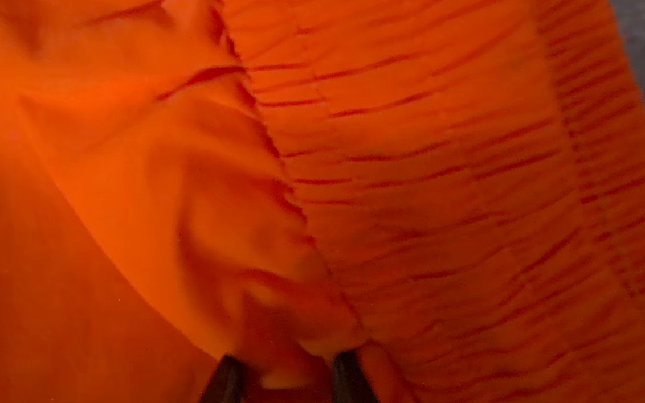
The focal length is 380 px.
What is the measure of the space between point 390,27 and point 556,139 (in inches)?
1.77

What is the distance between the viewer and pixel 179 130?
3.48 inches

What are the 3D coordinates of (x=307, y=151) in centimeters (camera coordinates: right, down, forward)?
(-0.4, -1.2, 9.3)

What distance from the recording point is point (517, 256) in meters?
0.10

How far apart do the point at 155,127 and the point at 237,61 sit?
2.5 centimetres

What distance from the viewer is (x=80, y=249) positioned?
0.10 m

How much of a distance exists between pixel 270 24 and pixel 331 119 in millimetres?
25

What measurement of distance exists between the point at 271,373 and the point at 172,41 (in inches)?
3.12

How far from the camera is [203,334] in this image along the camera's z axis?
9.8cm

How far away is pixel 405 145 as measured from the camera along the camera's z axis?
9.0 cm

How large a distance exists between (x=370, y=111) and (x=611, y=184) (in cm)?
5.8

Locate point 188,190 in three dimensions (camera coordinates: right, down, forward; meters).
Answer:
(-0.034, -0.003, 0.093)

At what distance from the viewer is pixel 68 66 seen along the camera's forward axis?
80 mm

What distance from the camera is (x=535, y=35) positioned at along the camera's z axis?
0.09 metres

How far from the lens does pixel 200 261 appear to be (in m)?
0.10

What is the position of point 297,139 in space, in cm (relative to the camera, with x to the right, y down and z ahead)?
(-0.6, -1.4, 9.2)

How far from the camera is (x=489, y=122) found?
0.09 m

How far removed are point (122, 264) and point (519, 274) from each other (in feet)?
0.32
